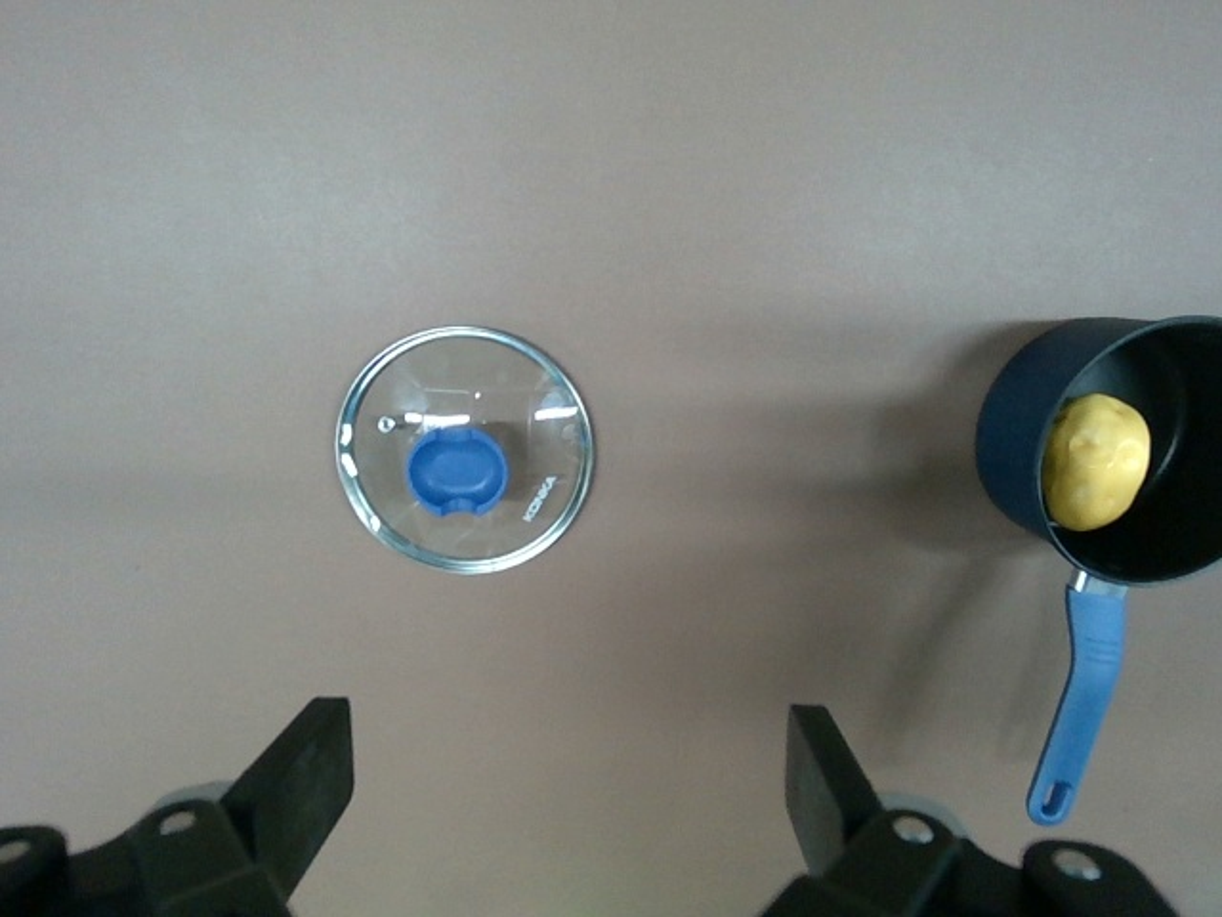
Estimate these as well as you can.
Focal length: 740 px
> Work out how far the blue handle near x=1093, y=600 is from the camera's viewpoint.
47.7 centimeters
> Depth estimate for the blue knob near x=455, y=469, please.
45.9 centimeters
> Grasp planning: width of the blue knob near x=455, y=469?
6.4 centimeters
